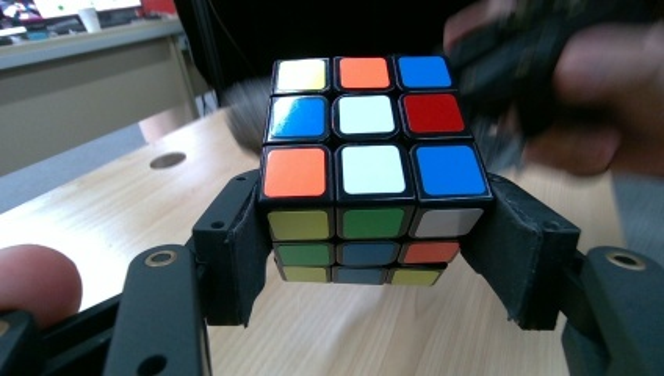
[request] Can you tell how far the point at column 19, row 240 is from the camera?
(1) 34.4 cm
(2) 59.1 cm
(3) 101.5 cm
[reply] (1) 34.4 cm
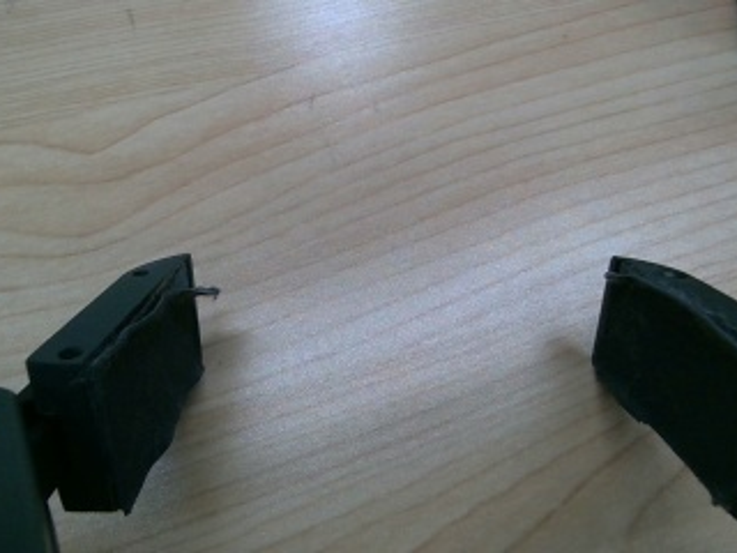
[request] Can you tell how far the point at column 599, row 420 is from the camera?
(1) 9.7 cm
(2) 14.7 cm
(3) 6.4 cm
(4) 4.2 cm
[reply] (1) 9.7 cm
